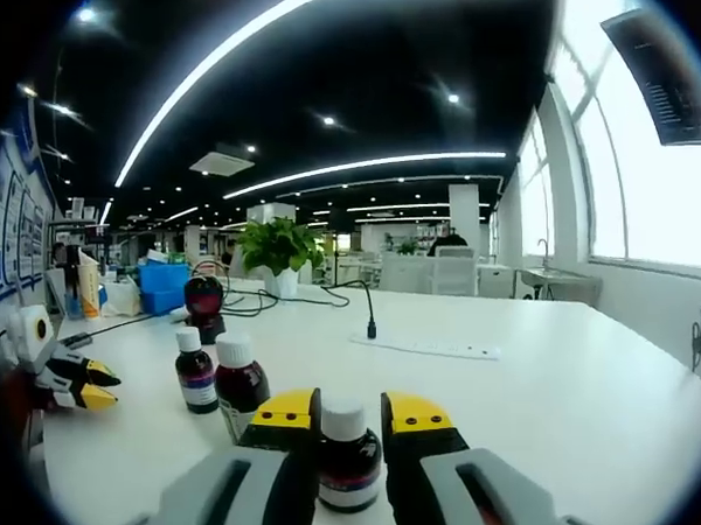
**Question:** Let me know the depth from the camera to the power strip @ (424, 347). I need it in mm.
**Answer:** 437 millimetres

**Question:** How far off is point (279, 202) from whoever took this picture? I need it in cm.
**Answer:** 582.3 centimetres

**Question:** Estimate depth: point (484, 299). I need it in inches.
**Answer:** 33.0 inches

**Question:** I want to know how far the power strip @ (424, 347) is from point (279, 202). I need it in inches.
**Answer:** 233.9 inches

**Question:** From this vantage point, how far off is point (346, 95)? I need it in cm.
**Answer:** 252.7 centimetres

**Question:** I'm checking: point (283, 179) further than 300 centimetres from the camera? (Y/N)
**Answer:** Y

